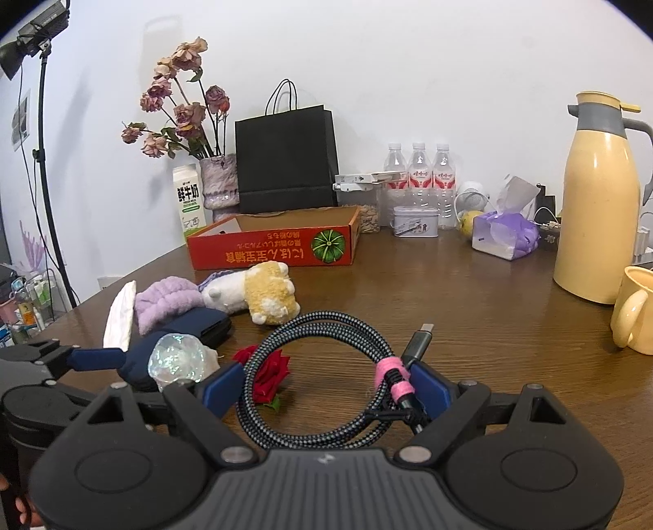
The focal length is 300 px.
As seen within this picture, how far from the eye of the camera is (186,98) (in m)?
0.754

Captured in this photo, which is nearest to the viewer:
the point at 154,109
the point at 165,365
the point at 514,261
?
the point at 165,365

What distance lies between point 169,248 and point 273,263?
2.700 feet

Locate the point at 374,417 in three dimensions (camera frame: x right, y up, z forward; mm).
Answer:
(20, -55, 125)

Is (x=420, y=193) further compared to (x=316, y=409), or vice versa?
(x=420, y=193)

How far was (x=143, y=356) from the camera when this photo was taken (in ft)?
0.833

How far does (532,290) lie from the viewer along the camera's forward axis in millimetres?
371

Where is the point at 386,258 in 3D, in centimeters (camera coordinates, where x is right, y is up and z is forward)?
(10.5, 6.3, 53.9)

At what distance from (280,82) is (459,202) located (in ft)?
1.903

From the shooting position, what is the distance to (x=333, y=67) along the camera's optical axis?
2.116 ft

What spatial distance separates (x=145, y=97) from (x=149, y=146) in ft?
0.551

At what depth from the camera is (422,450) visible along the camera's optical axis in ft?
0.189

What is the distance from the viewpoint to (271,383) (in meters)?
0.230

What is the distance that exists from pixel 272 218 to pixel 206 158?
0.255m

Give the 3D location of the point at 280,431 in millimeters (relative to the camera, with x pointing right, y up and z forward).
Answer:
(-35, -102, 207)

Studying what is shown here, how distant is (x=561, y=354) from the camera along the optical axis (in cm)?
23.8

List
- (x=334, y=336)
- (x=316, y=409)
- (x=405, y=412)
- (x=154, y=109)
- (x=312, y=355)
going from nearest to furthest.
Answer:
(x=405, y=412) → (x=334, y=336) → (x=316, y=409) → (x=312, y=355) → (x=154, y=109)

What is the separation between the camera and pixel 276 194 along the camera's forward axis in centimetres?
72.2

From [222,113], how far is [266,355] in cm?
62.5

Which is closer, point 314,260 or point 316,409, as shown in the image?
point 316,409

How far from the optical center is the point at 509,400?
3.13 inches

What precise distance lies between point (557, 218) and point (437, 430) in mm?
827

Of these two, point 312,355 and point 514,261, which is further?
point 514,261
